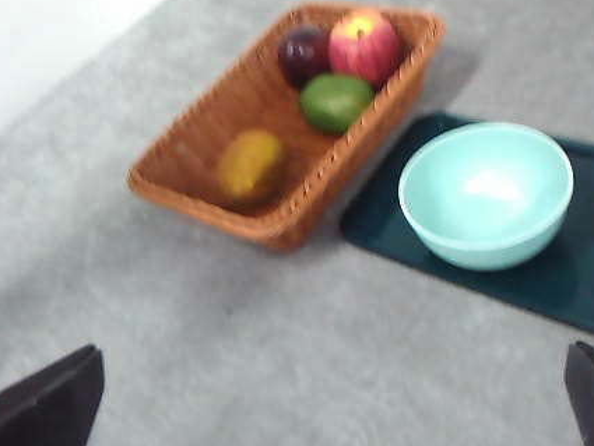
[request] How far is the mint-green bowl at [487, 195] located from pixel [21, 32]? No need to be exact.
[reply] 1.31 metres
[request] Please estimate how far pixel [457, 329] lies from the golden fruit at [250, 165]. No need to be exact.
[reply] Straight line: 0.22 metres.
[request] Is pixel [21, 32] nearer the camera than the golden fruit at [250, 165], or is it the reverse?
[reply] It looks like the golden fruit at [250, 165] is nearer.
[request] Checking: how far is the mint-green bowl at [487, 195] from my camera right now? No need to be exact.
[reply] Close to 0.49 metres.
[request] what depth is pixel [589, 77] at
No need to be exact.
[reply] 0.56 metres or so.
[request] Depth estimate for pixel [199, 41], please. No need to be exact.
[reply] Its depth is about 0.82 metres.
